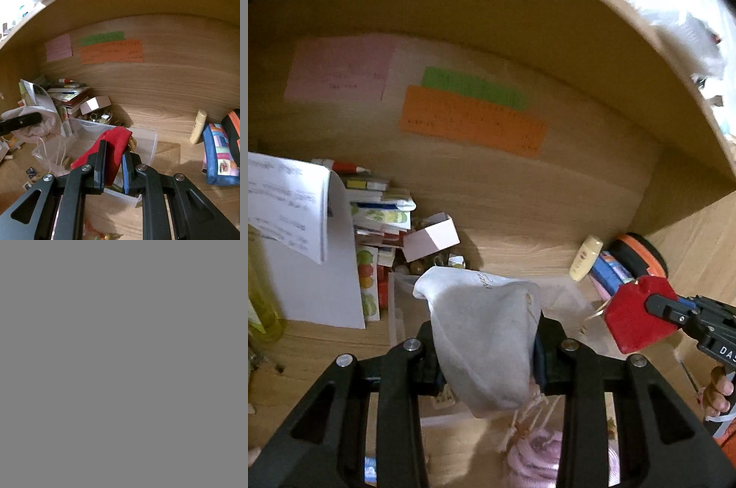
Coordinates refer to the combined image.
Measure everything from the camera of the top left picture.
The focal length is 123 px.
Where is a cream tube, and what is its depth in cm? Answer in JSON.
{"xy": [198, 127], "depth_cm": 26.0}
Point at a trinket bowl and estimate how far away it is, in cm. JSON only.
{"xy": [101, 117], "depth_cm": 37.2}
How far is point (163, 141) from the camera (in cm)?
33.0
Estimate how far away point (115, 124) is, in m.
0.404
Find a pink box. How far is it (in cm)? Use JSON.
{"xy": [95, 105], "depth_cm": 34.6}
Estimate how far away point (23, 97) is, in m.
0.343
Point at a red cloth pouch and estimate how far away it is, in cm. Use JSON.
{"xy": [116, 139], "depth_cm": 11.2}
